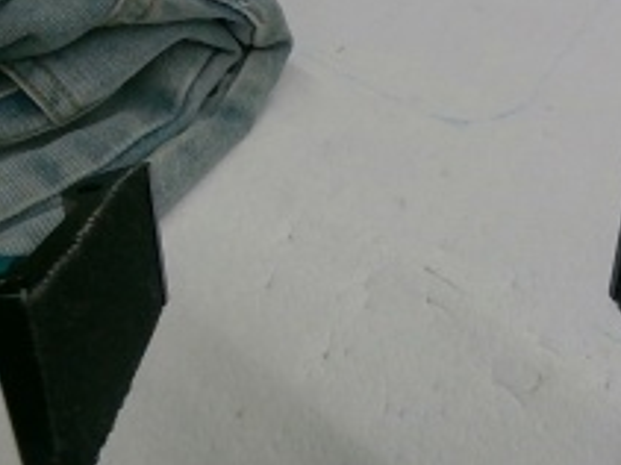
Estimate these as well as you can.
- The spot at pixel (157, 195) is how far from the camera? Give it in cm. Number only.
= 20.1
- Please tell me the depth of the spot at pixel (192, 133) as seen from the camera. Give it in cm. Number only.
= 21.4
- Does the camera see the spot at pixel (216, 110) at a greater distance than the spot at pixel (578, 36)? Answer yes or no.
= No.
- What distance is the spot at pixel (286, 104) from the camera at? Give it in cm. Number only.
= 23.9
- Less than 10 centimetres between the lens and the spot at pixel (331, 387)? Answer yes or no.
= No.
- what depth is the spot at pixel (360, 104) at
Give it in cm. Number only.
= 24.2
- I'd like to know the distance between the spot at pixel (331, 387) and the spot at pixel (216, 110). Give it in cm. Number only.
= 10.6
